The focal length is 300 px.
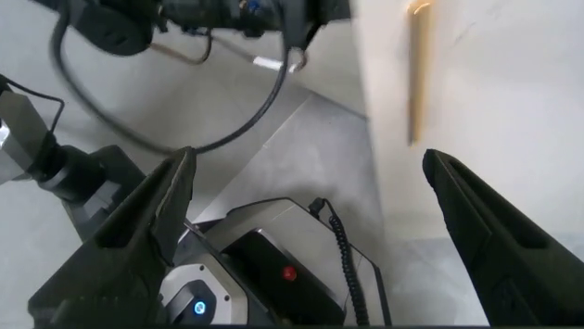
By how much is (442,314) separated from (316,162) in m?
0.532

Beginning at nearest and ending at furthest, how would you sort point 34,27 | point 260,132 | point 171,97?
point 34,27 → point 171,97 → point 260,132

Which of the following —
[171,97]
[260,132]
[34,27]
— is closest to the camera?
[34,27]

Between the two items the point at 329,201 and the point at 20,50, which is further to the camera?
the point at 329,201

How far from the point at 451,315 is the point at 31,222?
37.96 inches

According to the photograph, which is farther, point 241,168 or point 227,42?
point 241,168

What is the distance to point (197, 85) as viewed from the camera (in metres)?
0.779

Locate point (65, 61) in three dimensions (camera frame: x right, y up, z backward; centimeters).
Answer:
(-43.7, 19.9, -57.6)

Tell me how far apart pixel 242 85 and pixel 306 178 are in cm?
34.8

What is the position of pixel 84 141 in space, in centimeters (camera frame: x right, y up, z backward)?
(-46.9, 5.2, -67.8)

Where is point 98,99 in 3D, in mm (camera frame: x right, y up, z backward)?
(-417, 140, -646)

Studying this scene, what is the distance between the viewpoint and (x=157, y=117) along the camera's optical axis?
0.754 m

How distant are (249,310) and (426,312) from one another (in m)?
0.444

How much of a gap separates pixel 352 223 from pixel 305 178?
0.213 metres

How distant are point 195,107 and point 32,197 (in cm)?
40.6

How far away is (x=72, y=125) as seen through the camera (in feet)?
2.126

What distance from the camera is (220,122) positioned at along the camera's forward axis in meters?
0.899

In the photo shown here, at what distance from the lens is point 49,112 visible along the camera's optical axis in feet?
2.014

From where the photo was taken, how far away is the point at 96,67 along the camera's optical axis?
60.8cm

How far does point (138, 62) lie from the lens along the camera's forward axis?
25.78 inches

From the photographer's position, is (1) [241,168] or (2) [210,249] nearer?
(2) [210,249]

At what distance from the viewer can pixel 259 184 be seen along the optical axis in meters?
1.033

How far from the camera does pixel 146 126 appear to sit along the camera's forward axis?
2.455 feet
